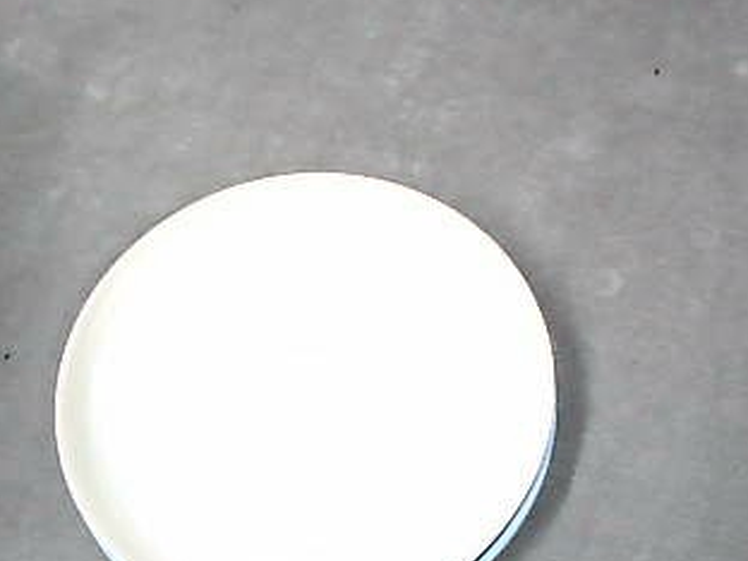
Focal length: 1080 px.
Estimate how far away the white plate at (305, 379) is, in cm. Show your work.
Physical size ≈ 20.8 cm
Opposite edges: (56, 406), (552, 406)
Size in pixels = 552 - 56 = 496 px
Depth = focal length · physical size / size in pixels = 1080 · 20.8 / 496 = 45.3 cm
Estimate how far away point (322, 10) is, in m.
0.583
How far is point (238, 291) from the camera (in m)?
0.489
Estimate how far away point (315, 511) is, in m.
0.440
